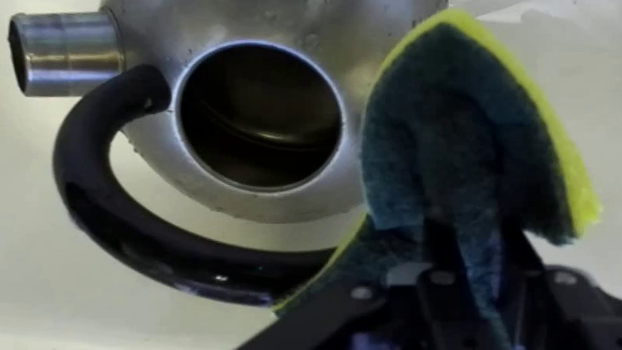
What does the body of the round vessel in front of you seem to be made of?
Shiny metal
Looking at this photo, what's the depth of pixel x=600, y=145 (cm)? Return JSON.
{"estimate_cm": 38.1}
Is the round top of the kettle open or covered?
Open
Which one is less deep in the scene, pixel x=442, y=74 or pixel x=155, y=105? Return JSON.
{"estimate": "pixel x=442, y=74"}
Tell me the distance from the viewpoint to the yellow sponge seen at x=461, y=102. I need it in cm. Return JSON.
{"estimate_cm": 14.5}
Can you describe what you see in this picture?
A gripper holds a bent green and yellow scrubbing sponge beside a silver kettle with a black curved handle, on a pale surface.
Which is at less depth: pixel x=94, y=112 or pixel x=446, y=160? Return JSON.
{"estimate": "pixel x=446, y=160"}
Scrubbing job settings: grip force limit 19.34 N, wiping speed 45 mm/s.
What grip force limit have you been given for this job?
The grip force limit is 19.34 N.
